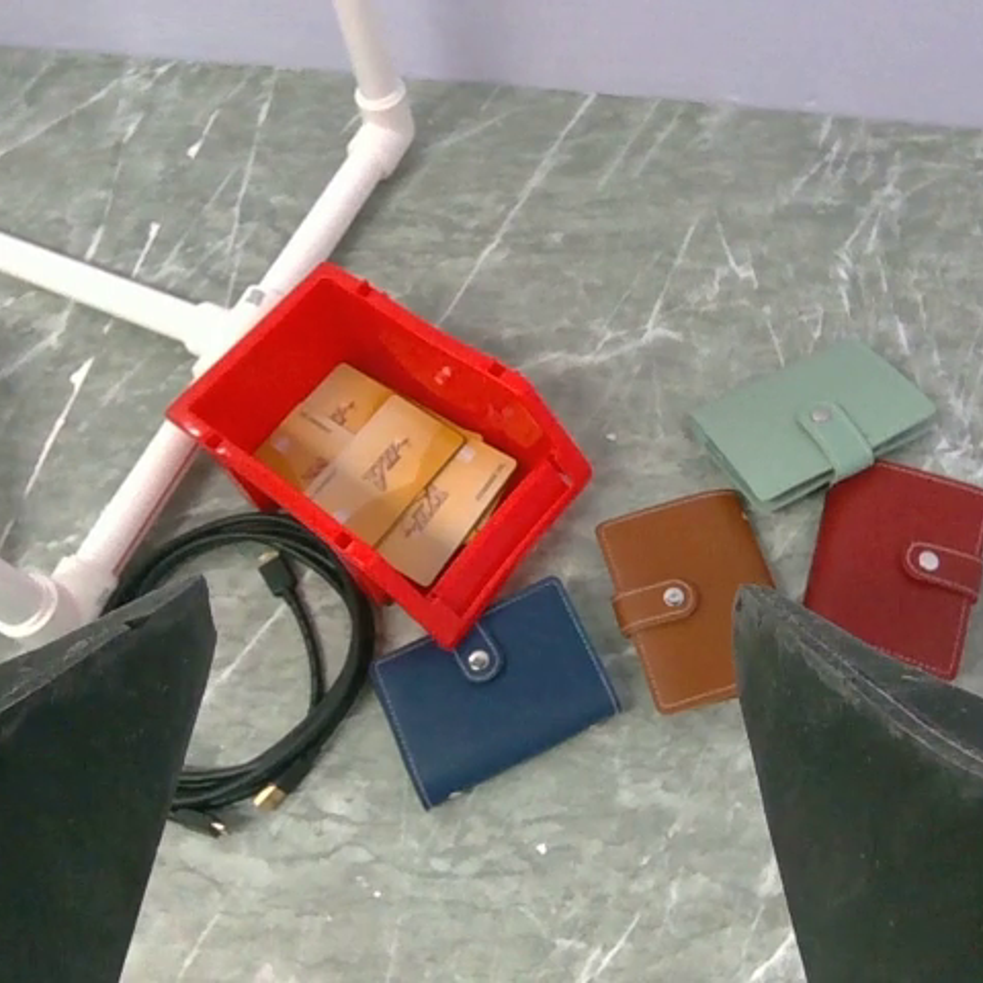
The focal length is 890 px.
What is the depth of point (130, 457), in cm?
53.0
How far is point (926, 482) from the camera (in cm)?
45.0
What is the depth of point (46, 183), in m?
0.640
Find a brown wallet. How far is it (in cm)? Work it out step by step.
Location: (680, 547)
Opposite edges: (667, 504), (723, 699)
Apparent span = √((723 − 667)² + (699 − 504)²) = 203 px
Actual span ≈ 10.2 cm
Depth = focal length × actual span / apparent span = 890 × 10.2 / 203 = 44.7 cm
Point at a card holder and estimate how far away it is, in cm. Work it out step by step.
Location: (488, 701)
Opposite edges: (396, 737), (590, 643)
Apparent span = √((590 − 396)² + (737 − 643)²) = 216 px
Actual span ≈ 10.3 cm
Depth = focal length × actual span / apparent span = 890 × 10.3 / 216 = 42.4 cm
